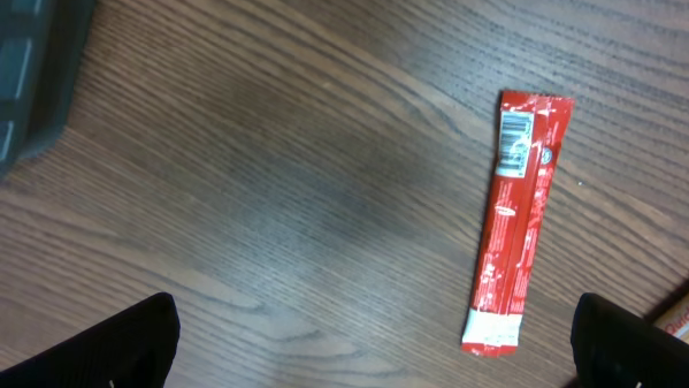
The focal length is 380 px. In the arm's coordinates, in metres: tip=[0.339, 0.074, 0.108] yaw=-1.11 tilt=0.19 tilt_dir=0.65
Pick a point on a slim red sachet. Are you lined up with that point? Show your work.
Slim red sachet: at (535, 113)
Going straight down, the gripper lands at: (376, 185)
Gap right in the image ~ 0.079 m
Gap up in the image ~ 0.041 m
Image right, in the arm's axes = (cos(yaw), sin(yaw)) = (cos(-1.11), sin(-1.11)) = (0.445, -0.896)
Image up, in the arm's axes = (-sin(yaw), cos(yaw)) = (0.896, 0.445)
Move = gap right * image right + gap up * image up = 0.079 * (0.445, -0.896) + 0.041 * (0.896, 0.445) = (0.072, -0.053) m
New position = tip + move = (0.339, 0.074) + (0.072, -0.053) = (0.411, 0.021) m
Distance to move = sqrt(0.072**2 + (-0.053)**2) = 0.089 m
Lined up (within 0.02 m)? 0.089 >= 0.02, so no
